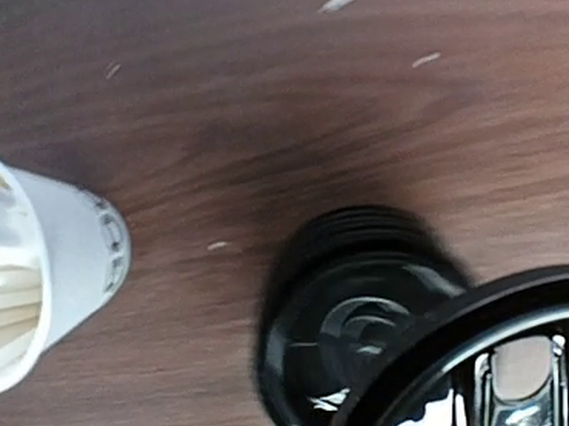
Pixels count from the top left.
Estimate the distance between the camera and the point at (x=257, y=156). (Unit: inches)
10.3

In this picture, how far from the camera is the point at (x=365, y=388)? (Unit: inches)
3.5

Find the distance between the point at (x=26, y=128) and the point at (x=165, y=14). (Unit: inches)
4.0

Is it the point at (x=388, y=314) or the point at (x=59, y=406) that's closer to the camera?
point at (x=388, y=314)

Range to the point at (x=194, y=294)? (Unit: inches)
10.4

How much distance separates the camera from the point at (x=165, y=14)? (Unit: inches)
10.4

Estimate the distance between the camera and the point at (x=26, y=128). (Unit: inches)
10.6

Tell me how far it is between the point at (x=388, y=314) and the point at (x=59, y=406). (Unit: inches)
8.3

